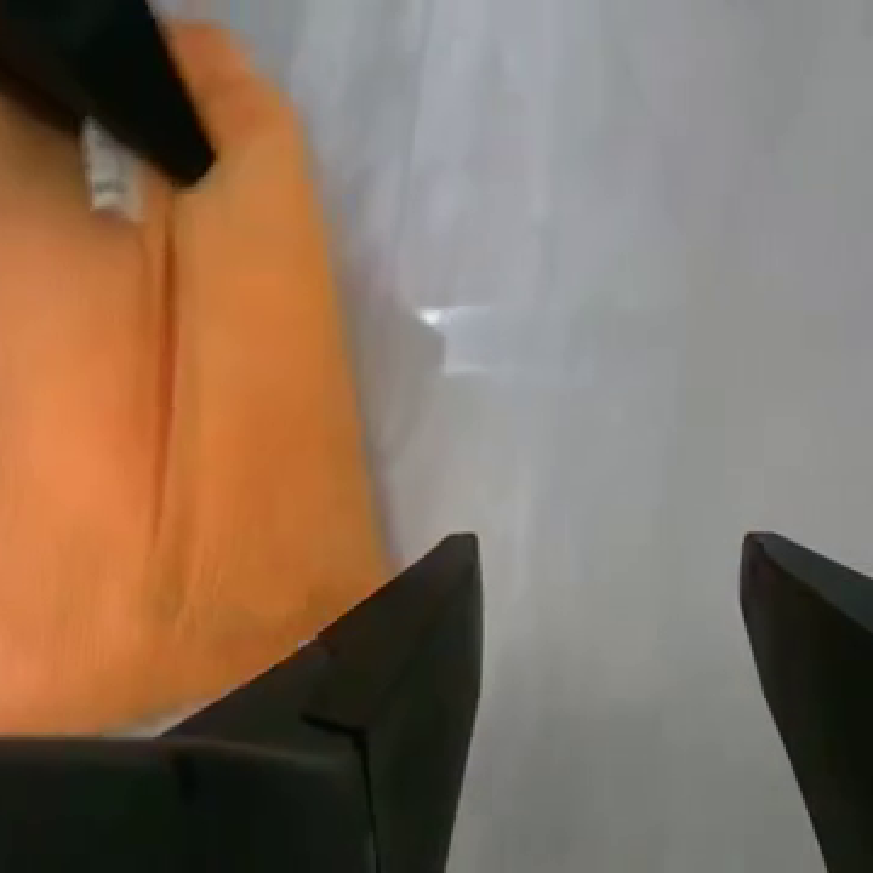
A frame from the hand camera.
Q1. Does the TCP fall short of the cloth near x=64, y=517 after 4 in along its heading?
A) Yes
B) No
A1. B

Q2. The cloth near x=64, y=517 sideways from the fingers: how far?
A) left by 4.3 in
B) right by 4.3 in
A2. A

